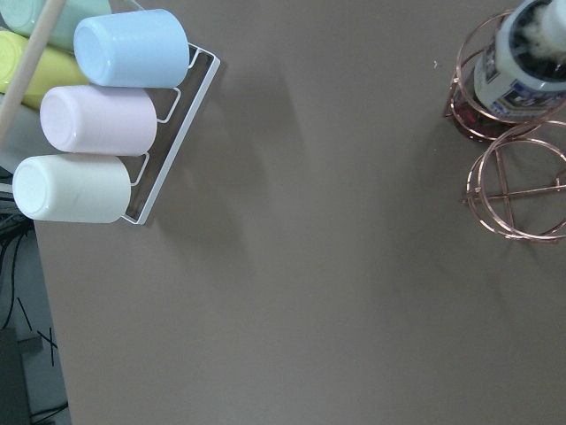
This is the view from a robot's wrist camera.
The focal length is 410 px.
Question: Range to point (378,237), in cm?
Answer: 43.6 cm

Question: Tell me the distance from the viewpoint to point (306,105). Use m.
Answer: 0.466 m

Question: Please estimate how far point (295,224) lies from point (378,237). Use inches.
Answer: 3.6 in

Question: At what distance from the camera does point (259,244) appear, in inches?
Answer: 18.6 in

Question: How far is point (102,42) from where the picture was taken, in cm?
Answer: 35.2 cm

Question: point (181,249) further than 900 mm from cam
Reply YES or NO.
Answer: NO

